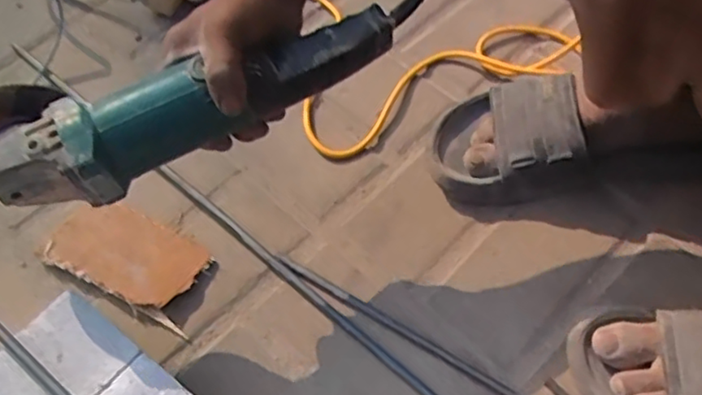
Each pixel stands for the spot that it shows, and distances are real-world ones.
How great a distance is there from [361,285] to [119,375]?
215 mm

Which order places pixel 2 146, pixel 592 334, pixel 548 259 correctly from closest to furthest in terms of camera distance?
pixel 2 146 < pixel 592 334 < pixel 548 259

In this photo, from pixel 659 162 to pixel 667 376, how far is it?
0.22m

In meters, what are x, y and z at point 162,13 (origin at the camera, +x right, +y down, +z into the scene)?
(-0.216, -0.210, 0.727)

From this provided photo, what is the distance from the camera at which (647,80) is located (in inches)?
16.53

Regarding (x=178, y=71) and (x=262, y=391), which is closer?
(x=178, y=71)

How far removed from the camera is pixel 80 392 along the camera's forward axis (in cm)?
46.4

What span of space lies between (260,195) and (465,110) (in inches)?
8.56

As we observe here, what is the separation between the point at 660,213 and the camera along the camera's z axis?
1.918ft

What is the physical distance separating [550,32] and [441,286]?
32.0 centimetres

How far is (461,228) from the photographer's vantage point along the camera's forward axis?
0.60m

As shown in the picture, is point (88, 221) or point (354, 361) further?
point (88, 221)

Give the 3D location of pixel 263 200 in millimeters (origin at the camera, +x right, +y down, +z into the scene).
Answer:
(-86, 3, 625)

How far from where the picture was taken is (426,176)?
2.046ft

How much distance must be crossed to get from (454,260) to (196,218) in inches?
9.90

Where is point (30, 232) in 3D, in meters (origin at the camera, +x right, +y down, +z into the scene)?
(-0.312, 0.034, 0.619)

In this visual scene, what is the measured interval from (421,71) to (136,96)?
33.4cm

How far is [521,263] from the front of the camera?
578 millimetres

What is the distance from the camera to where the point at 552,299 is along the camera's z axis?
556mm

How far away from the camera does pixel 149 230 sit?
609mm

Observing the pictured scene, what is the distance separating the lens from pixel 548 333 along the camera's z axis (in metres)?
0.54

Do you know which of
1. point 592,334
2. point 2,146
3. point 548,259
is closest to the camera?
point 2,146

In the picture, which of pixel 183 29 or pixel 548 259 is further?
pixel 548 259
